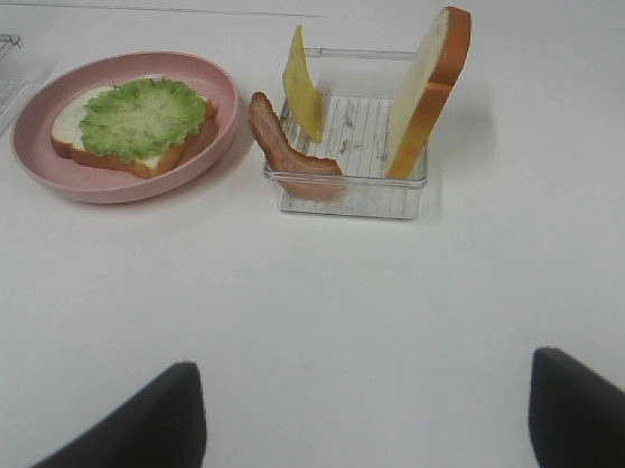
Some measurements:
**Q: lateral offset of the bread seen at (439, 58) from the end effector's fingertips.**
2.6 in to the right

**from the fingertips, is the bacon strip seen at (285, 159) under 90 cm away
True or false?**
true

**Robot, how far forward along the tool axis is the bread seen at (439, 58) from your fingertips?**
13.3 in

